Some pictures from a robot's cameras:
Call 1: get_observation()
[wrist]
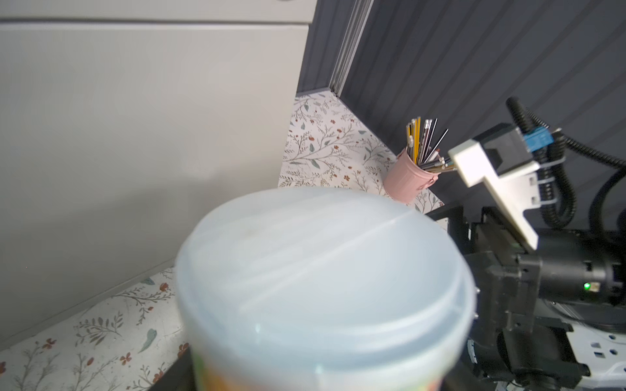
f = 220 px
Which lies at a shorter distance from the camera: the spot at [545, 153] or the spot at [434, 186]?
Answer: the spot at [545, 153]
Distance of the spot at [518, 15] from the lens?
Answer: 43.2 centimetres
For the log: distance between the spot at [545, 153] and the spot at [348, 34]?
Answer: 70.4 centimetres
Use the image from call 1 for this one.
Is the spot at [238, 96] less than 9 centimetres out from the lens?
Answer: no
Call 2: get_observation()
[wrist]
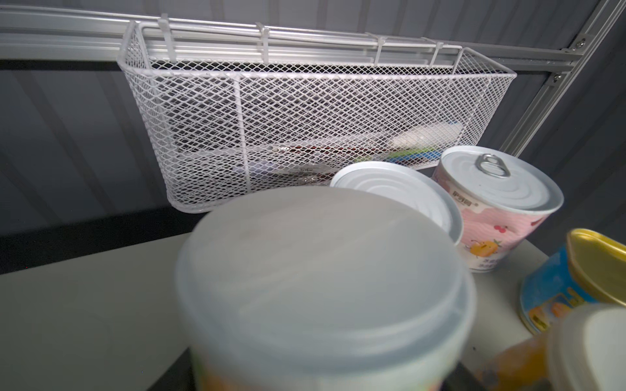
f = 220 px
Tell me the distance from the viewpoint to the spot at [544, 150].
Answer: 55.1 centimetres
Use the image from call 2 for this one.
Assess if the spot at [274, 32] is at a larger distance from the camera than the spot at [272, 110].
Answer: yes
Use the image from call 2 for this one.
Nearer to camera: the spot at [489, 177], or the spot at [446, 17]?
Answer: the spot at [489, 177]
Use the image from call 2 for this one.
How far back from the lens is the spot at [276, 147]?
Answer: 19.6 centimetres
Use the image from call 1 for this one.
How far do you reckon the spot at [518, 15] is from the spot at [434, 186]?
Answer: 40.3 centimetres
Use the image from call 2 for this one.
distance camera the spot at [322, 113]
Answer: 19.6 centimetres
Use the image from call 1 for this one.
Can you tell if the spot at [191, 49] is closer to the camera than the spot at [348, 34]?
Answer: yes
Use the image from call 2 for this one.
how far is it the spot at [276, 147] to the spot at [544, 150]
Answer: 71.0 centimetres
